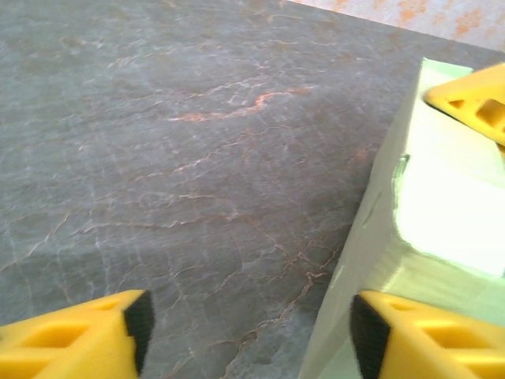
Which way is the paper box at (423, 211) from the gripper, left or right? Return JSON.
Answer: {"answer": "right"}
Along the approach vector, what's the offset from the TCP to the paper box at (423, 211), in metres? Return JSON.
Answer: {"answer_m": 0.012}
